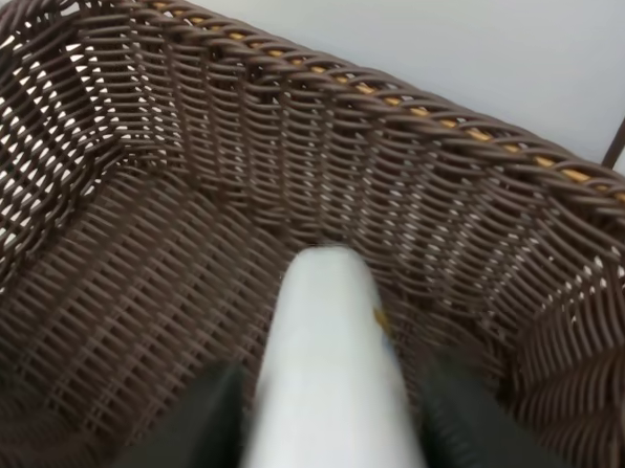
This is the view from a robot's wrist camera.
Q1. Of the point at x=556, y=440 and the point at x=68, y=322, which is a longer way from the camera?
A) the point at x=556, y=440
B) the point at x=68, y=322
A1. B

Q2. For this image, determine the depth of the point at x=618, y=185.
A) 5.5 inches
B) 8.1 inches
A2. B

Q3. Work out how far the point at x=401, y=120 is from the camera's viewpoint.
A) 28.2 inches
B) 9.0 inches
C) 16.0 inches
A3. B

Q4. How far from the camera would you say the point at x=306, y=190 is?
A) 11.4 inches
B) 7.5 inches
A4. A

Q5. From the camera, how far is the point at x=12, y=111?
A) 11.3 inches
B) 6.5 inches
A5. A

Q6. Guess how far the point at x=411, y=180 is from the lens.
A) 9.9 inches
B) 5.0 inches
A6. A

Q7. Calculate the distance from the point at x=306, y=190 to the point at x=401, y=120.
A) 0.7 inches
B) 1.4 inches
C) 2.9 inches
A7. C

